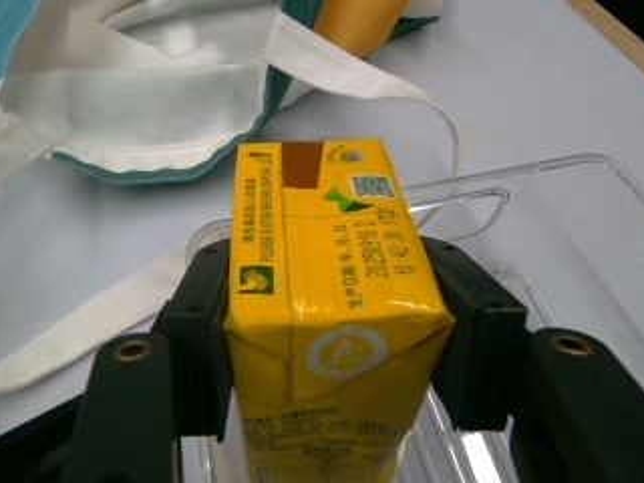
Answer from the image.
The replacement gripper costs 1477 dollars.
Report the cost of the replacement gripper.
1477 dollars

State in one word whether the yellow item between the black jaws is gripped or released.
Gripped

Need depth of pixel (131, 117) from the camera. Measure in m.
0.247 meters

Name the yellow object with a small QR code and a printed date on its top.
A drink carton

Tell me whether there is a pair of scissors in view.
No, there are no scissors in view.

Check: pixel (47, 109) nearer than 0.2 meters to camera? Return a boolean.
false

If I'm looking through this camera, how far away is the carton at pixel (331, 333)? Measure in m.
0.070 meters

